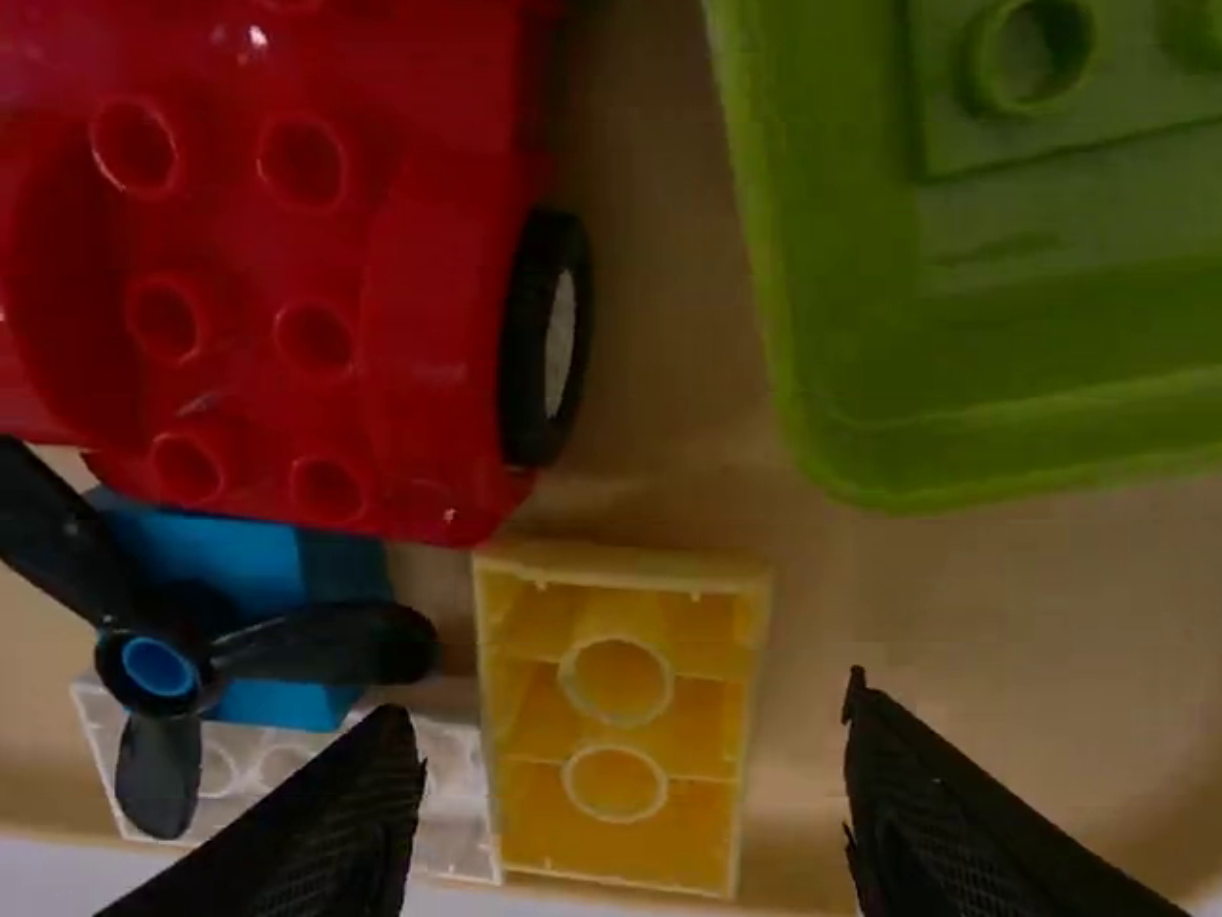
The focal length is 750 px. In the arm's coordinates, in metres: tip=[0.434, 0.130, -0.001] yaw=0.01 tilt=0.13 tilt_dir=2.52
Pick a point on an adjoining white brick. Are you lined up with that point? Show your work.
Adjoining white brick: at (442, 795)
Going straight down, the gripper lands at: (631, 736)
Error right in the picture ~ -0.030 m
Error up in the picture ~ -0.021 m
Picture right, in the arm's axes = (cos(yaw), sin(yaw)) = (cos(0.01), sin(0.01)) = (1.000, 0.010)
Picture up, in the arm's axes = (-sin(yaw), cos(yaw)) = (-0.010, 1.000)
Move = error right * picture right + error up * picture up = -0.030 * (1.000, 0.010) + (-0.021) * (-0.010, 1.000) = (-0.030, -0.021) m
Goal = tip + move = (0.434, 0.130) + (-0.030, -0.021) = (0.404, 0.109) m
Distance to move = sqrt((-0.030)**2 + (-0.021)**2) = 0.037 m
Lined up (within 0.02 m)? 0.037 >= 0.02, so no
